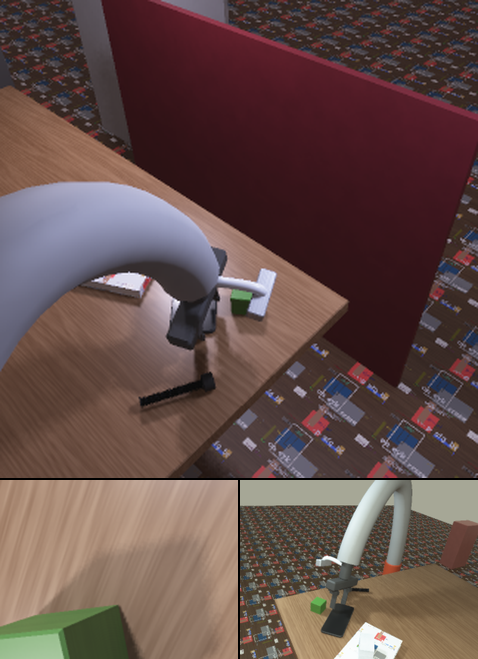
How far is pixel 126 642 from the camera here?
141 millimetres

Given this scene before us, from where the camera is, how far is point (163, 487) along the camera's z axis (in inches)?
5.08

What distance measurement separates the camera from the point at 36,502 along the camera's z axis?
0.152 meters

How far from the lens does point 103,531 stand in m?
0.141

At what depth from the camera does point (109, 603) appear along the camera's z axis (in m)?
0.143

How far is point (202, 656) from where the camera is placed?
128mm

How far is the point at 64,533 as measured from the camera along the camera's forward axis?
0.148 metres
